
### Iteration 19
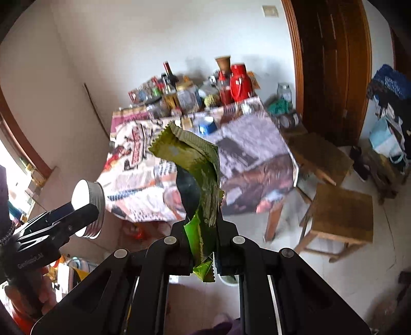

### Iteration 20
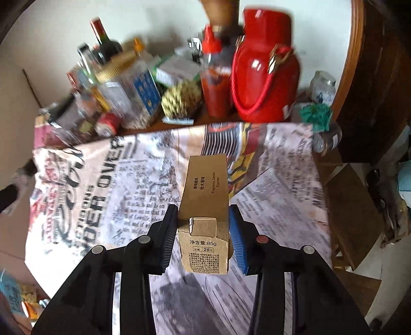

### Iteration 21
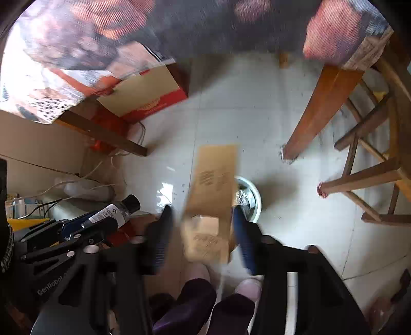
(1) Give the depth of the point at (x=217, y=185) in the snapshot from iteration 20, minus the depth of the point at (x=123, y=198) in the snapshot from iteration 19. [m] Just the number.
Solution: -0.386
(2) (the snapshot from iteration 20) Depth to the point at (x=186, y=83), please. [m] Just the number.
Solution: 0.248
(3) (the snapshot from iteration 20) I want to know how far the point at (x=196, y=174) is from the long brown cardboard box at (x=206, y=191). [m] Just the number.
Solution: 0.021
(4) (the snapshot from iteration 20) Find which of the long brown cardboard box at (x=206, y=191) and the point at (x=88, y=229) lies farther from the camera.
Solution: point at (x=88, y=229)
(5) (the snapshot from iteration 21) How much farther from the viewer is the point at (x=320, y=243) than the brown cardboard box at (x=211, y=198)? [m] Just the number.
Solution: 0.331
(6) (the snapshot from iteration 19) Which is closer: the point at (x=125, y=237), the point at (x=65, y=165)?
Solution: point at (x=65, y=165)
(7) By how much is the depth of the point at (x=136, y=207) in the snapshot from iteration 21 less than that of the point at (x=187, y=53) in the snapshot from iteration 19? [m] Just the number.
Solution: 0.569
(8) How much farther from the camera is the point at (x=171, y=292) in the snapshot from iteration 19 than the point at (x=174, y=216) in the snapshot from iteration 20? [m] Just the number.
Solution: 0.678
